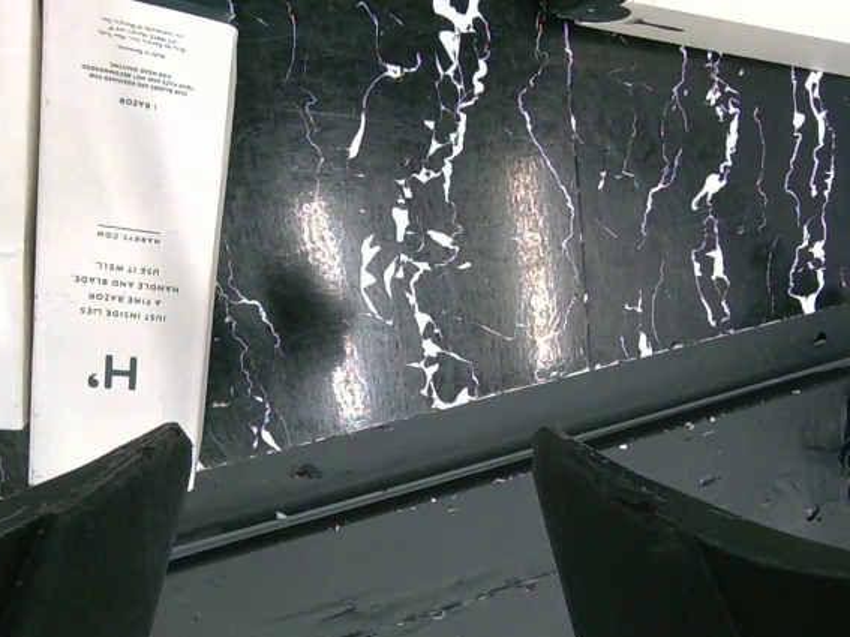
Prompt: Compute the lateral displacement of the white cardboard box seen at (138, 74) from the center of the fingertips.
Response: 7.3 cm to the left, approximately.

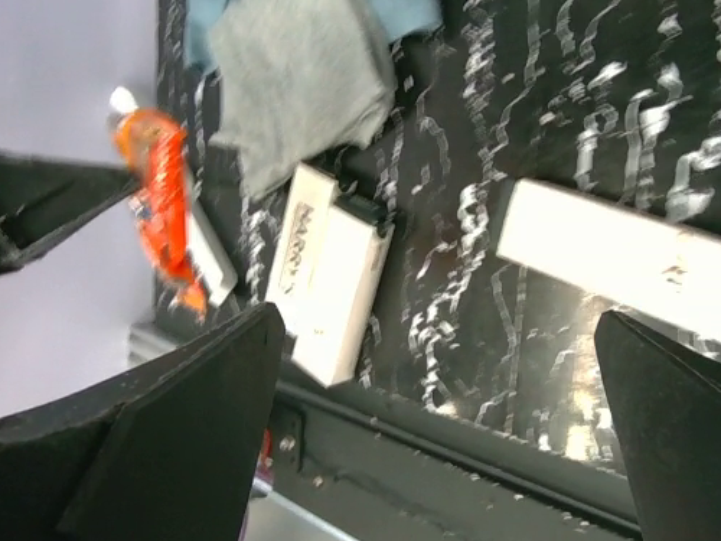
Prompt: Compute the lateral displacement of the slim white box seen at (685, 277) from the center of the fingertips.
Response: 15.0 cm to the right, approximately.

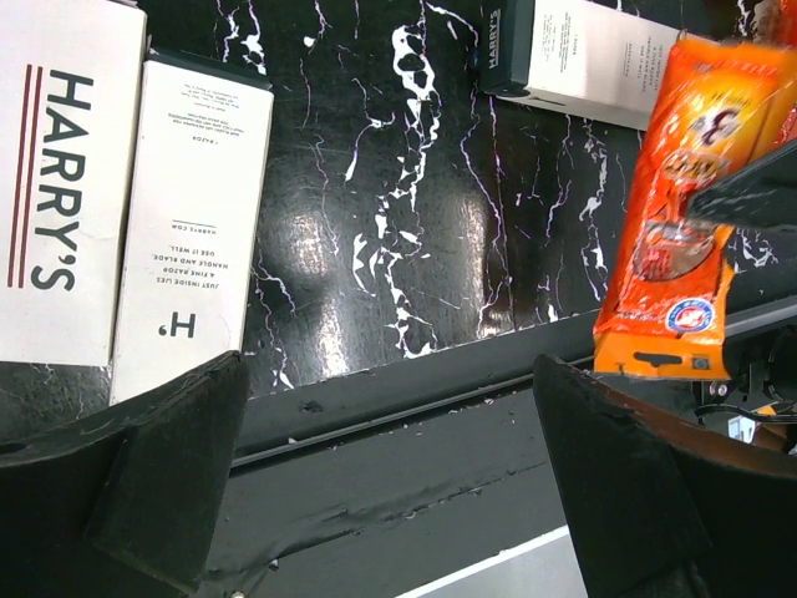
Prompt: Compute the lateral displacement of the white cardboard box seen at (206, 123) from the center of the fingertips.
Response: 9.1 cm to the left, approximately.

